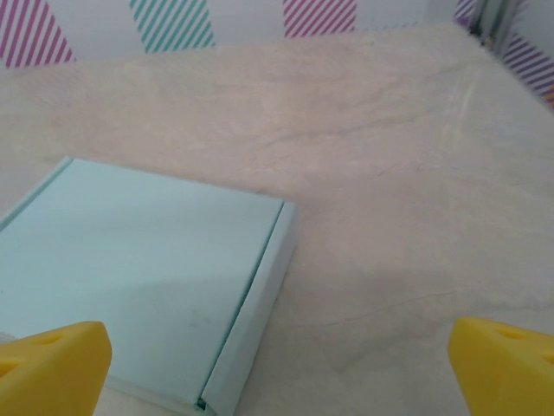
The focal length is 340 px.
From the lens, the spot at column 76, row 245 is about 16.9 cm away.
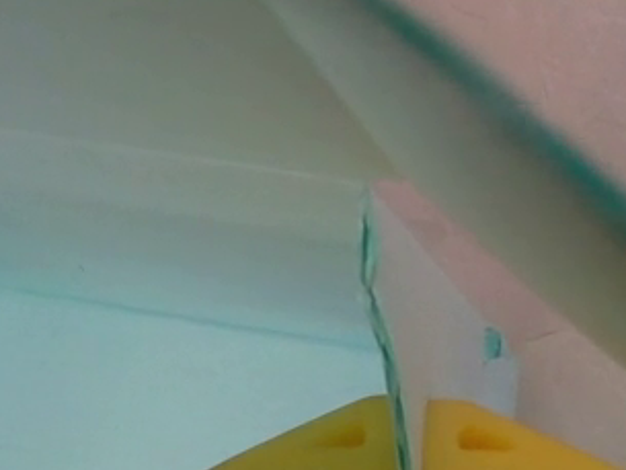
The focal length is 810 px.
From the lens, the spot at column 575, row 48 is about 22.0 cm away.
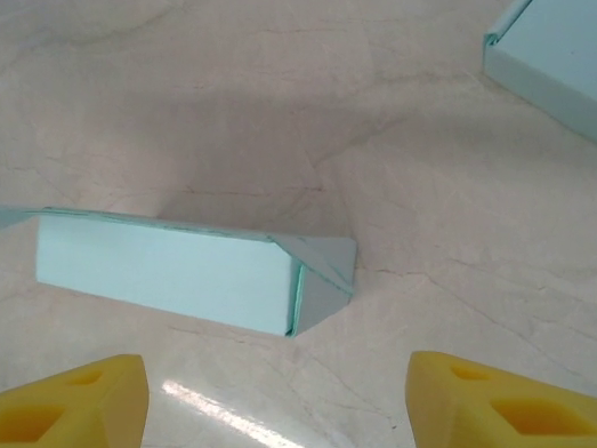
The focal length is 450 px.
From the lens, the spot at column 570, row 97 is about 22.8 cm away.
